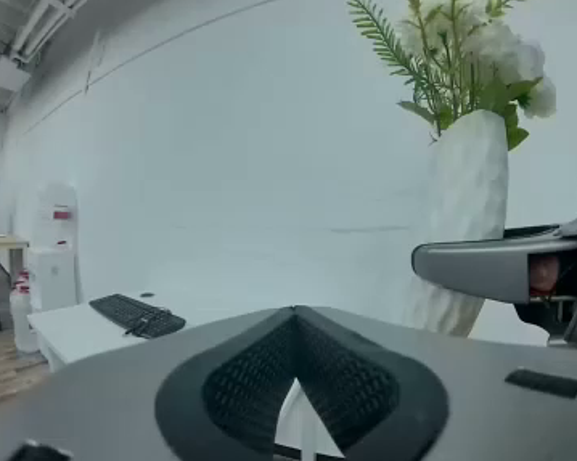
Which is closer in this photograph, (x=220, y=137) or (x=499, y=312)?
(x=499, y=312)

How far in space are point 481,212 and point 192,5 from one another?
1860 mm

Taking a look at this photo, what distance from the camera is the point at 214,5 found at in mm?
1022

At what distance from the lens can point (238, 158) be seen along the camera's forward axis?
1.02 meters

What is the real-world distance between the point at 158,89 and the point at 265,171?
0.95 metres

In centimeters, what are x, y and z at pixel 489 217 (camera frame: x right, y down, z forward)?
(14.7, -0.3, 14.8)

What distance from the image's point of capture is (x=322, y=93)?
855mm

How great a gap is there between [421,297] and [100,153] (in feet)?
6.73

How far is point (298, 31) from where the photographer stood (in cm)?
86.0

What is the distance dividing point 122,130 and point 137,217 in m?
0.61

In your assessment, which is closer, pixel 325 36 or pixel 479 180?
pixel 479 180

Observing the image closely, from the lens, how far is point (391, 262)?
2.722ft

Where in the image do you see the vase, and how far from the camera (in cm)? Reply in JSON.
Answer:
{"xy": [470, 203], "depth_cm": 15.0}

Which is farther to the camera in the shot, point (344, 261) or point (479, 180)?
point (344, 261)

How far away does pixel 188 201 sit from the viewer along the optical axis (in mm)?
1141

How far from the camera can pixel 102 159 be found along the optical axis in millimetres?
1462

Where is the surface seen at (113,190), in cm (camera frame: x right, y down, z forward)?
(-116.0, -22.1, 140.9)

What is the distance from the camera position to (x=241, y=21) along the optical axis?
0.96 m
